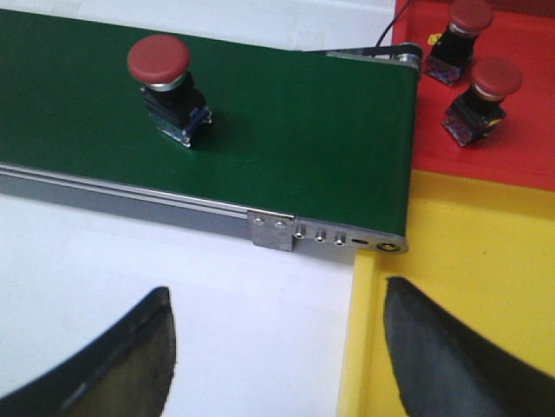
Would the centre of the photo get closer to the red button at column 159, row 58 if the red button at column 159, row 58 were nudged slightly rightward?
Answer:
yes
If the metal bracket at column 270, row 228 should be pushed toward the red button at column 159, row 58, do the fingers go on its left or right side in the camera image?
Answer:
right
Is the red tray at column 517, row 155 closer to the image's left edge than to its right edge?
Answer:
no
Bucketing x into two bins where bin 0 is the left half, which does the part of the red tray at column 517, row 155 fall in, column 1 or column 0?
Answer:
column 1
